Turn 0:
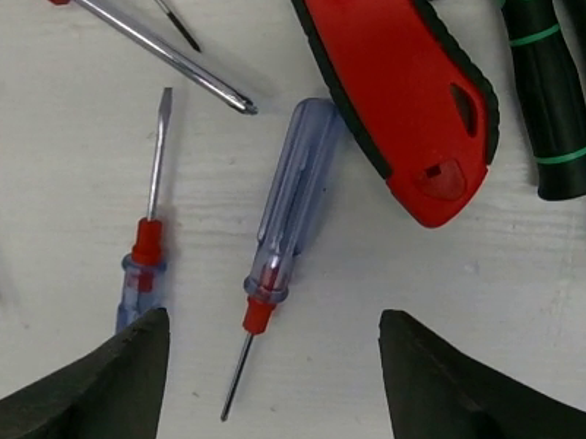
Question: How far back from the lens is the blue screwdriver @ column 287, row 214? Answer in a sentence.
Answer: Along the camera's viewing axis, the blue screwdriver @ column 287, row 214 is 19 cm out.

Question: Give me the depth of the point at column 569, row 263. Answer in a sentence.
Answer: The camera sees the point at column 569, row 263 at a depth of 19 cm.

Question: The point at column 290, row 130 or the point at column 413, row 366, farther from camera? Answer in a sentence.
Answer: In terms of distance to the camera, between the point at column 290, row 130 and the point at column 413, row 366 the larger belongs to the point at column 290, row 130.

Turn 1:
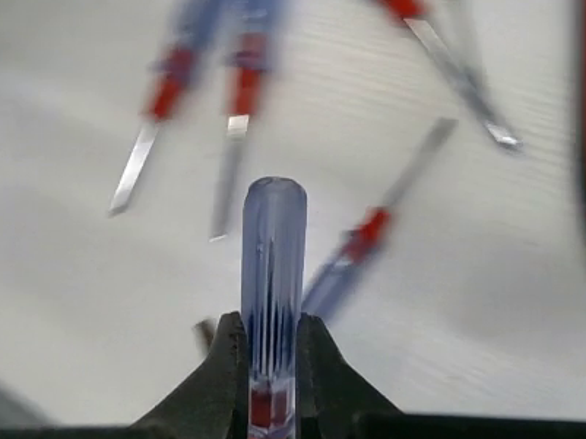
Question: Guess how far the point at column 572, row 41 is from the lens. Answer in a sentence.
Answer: From the viewpoint of this photo, the point at column 572, row 41 is 22 cm away.

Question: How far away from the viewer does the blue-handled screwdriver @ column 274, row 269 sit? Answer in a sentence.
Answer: The depth of the blue-handled screwdriver @ column 274, row 269 is 13 cm.

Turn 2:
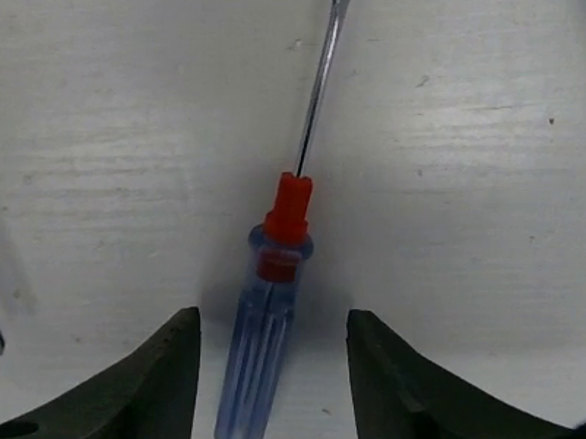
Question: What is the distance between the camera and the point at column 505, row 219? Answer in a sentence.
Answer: The camera is separated from the point at column 505, row 219 by 14 cm.

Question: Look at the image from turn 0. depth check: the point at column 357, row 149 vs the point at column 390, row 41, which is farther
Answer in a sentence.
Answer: Comparing the point at column 390, row 41 and the point at column 357, row 149, the more distant object is the point at column 357, row 149.

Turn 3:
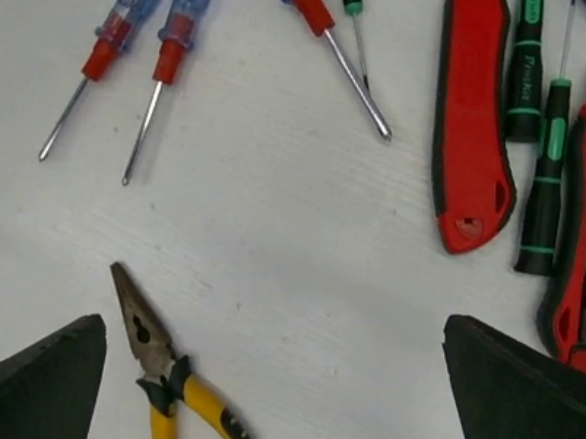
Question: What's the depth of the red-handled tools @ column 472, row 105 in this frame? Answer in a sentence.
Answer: In this image, the depth of the red-handled tools @ column 472, row 105 is roughly 29 cm.

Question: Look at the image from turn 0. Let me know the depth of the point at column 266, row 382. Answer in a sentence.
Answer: The distance between the lens and the point at column 266, row 382 is 22 cm.

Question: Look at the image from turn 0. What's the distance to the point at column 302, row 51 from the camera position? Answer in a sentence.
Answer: The range from the camera to the point at column 302, row 51 is 18 cm.

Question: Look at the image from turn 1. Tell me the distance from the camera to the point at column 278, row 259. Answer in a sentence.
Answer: From where the picture was taken, the point at column 278, row 259 is about 13 cm away.

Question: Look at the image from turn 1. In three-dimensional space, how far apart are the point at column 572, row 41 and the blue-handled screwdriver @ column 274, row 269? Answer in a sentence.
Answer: Measured point to point, the point at column 572, row 41 and the blue-handled screwdriver @ column 274, row 269 are 17 cm apart.

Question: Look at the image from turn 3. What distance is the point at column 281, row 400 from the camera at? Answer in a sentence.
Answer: From the lens, the point at column 281, row 400 is about 32 cm away.

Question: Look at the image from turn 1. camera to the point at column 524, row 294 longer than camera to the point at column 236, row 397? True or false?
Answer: True.

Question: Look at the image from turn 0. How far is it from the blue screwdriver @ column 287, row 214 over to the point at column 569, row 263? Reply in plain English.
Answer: Straight-line distance, the blue screwdriver @ column 287, row 214 to the point at column 569, row 263: 9 cm.

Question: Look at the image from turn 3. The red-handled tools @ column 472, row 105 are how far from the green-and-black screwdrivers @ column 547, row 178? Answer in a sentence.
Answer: Measured point to point, the green-and-black screwdrivers @ column 547, row 178 and the red-handled tools @ column 472, row 105 are 5 cm apart.

